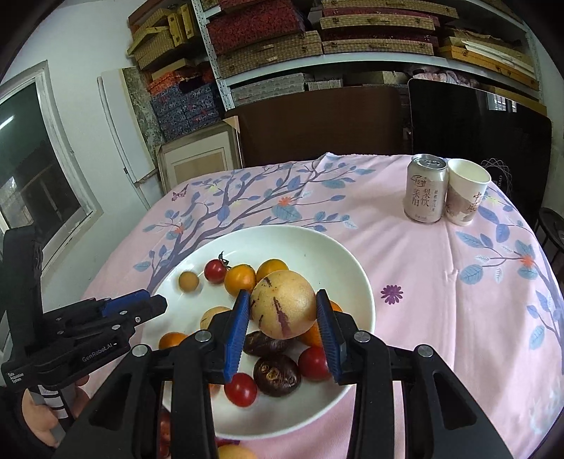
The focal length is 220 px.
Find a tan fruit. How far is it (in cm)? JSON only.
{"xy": [282, 300], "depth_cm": 11.2}
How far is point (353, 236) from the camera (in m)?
0.292
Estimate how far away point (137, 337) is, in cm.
23.3
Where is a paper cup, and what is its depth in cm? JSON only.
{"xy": [463, 185], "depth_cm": 20.9}
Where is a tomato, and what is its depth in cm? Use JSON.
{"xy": [241, 391], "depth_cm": 14.3}
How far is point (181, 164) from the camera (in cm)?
119.5
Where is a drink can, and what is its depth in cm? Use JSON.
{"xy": [427, 176], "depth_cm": 23.2}
